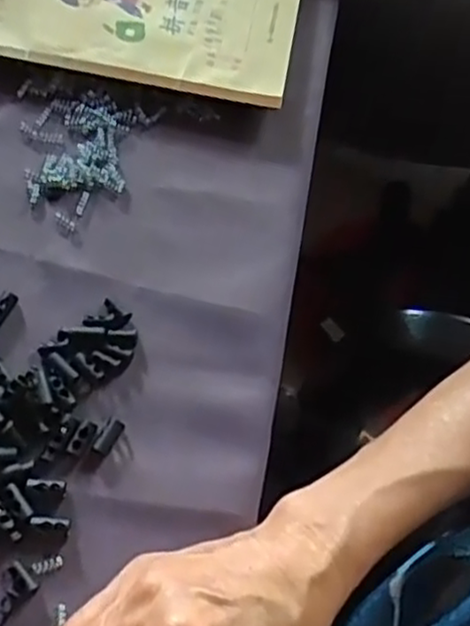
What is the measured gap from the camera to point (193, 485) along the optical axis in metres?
0.347

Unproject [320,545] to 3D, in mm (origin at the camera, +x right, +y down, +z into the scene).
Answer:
(35, 96, 308)

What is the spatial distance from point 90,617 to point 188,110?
0.939 ft

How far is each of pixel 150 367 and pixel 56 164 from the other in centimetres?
13.6

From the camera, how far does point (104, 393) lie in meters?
0.357

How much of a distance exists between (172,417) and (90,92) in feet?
0.683

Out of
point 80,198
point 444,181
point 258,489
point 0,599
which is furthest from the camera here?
point 444,181

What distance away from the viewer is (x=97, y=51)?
42.7cm

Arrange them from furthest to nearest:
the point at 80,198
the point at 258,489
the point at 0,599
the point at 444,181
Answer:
the point at 444,181 > the point at 80,198 > the point at 258,489 > the point at 0,599

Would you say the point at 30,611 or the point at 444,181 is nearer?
the point at 30,611

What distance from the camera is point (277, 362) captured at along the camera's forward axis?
0.380 metres

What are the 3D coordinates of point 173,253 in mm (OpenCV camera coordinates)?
(-35, -34, 400)

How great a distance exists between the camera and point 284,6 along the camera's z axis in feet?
1.520

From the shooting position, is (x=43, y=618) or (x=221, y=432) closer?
(x=43, y=618)

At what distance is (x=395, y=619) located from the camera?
363 millimetres

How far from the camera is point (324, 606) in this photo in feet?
0.970

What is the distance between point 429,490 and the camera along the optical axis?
0.327 meters

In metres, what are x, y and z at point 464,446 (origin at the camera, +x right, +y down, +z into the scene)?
(0.103, 0.060, 0.337)

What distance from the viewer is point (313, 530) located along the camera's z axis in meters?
0.315

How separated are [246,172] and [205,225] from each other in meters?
0.045

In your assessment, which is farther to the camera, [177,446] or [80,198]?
[80,198]

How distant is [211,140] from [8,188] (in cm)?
12.7
